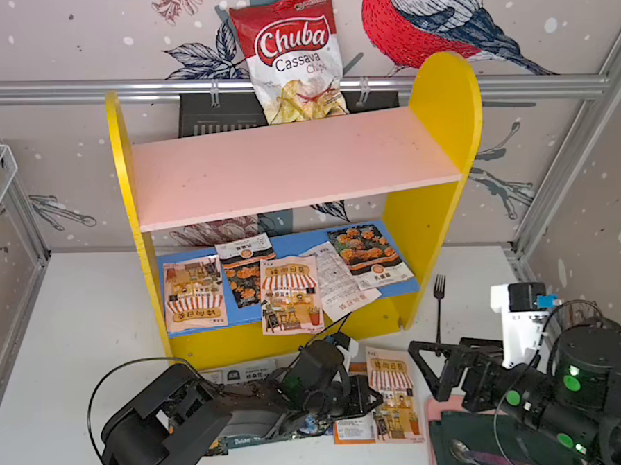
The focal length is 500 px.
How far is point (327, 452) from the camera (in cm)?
90.8
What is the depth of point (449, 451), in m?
0.893
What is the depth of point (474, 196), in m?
1.196
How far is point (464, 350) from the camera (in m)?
0.532
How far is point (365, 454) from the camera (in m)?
0.906
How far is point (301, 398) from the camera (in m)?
0.767
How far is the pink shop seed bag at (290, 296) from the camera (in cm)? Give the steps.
Physical size: about 11.2 cm
Edges: (261, 299), (320, 292)
Size in pixels = sqrt((320 - 261)^2 + (299 - 292)^2) = 59 px
Distance from the camera = focal length * physical size / size in pixels = 500 * 11.2 / 59 = 94.9 cm
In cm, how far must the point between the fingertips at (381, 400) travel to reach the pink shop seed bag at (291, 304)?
23.8
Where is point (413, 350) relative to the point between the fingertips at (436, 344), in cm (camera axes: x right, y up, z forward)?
-3.9, -0.3, -3.5
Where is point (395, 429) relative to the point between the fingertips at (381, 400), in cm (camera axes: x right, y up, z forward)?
2.4, -5.0, -0.5
